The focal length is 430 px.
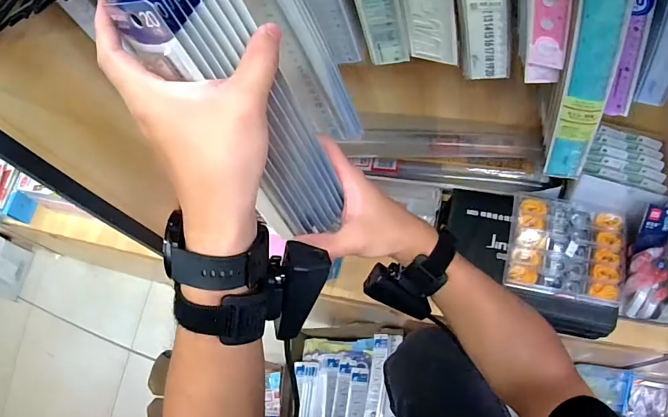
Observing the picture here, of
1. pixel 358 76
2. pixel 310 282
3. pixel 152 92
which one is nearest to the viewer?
pixel 152 92

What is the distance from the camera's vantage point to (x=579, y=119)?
0.375m

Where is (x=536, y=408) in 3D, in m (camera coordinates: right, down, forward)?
(0.190, 0.173, 0.324)

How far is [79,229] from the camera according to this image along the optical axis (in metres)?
0.853

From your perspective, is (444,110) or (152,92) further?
(444,110)

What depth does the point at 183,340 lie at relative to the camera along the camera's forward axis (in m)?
0.259

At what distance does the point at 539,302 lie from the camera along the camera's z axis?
52.3 centimetres

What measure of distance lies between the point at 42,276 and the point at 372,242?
1.577 meters

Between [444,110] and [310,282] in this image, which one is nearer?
[310,282]

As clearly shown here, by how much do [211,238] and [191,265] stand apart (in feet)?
0.075

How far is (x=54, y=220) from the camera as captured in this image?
89.1 cm

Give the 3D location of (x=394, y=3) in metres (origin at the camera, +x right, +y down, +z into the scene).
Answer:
(0.064, -0.196, 0.375)

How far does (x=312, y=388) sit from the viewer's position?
0.811 m

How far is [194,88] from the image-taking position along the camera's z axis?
210 mm

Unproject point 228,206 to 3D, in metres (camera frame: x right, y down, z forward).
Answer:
(-0.055, -0.001, 0.220)

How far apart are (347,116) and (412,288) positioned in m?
0.174

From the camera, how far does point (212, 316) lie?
24.1 cm

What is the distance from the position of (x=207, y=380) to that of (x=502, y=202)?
49.3 centimetres

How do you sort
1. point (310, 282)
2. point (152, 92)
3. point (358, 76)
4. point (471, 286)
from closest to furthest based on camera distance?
1. point (152, 92)
2. point (310, 282)
3. point (471, 286)
4. point (358, 76)

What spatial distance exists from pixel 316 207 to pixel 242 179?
0.130 metres

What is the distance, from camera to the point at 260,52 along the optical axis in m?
0.219

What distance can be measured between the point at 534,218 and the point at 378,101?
1.013 ft
